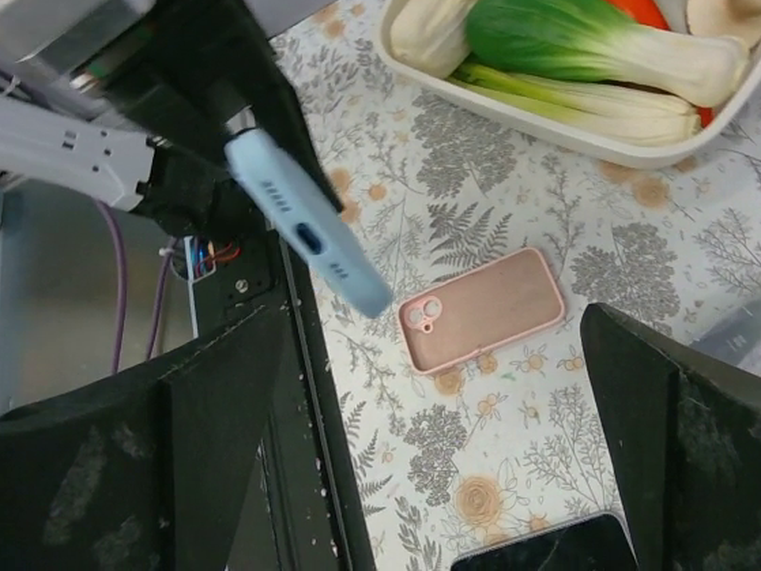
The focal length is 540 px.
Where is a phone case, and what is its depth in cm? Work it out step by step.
Position in the image: (503, 301)
Edges: (406, 343), (553, 279)
Size in the image = √((553 − 406)² + (343 − 279)²) = 160 px
Physical size ≈ 15.2 cm
Distance from the camera = focal length × physical size ÷ size in the image = 540 × 15.2 ÷ 160 = 51.3 cm
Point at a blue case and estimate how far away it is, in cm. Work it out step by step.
Position in the image: (279, 186)
Edges: (238, 136), (382, 311)
Size in the image = √((382 − 238)² + (311 − 136)²) = 227 px
Physical size ≈ 7.2 cm
Distance from the camera = focal length × physical size ÷ size in the image = 540 × 7.2 ÷ 227 = 17.1 cm
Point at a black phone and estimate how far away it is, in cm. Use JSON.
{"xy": [594, 543], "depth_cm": 40.7}
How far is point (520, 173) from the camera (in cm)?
52.7
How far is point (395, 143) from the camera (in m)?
0.592
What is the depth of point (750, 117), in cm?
46.5
